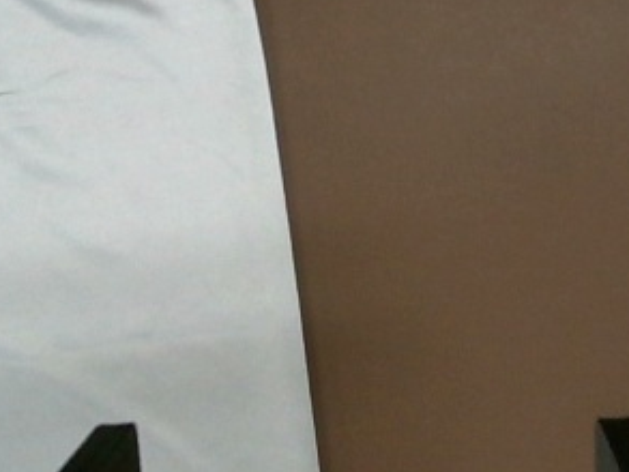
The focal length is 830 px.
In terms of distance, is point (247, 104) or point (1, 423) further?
point (1, 423)

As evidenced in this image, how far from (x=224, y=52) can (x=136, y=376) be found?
0.26m

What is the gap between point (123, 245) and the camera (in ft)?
2.17

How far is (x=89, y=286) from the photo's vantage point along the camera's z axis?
0.67 m

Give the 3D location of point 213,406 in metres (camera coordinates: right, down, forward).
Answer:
(-0.075, 0.129, 0.672)

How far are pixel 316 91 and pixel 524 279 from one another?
0.711ft

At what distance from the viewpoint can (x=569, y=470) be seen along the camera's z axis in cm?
65.7

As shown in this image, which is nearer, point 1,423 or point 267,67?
point 267,67

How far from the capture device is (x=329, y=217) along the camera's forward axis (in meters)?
0.64

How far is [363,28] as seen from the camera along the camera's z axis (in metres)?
0.62

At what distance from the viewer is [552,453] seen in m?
0.66

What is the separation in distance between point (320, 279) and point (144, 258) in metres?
0.13

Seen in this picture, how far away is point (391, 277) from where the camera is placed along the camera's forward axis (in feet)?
2.12

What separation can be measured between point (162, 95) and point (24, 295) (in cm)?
18.4

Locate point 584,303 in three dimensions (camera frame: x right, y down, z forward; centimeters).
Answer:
(21.0, 5.3, 63.6)

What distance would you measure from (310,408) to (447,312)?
12.9 centimetres

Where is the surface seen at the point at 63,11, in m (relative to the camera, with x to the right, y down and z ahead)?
(-0.188, -0.170, 0.637)

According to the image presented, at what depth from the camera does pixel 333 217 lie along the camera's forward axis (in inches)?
25.36

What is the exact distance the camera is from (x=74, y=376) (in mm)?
678

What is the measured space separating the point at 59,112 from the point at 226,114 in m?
0.13
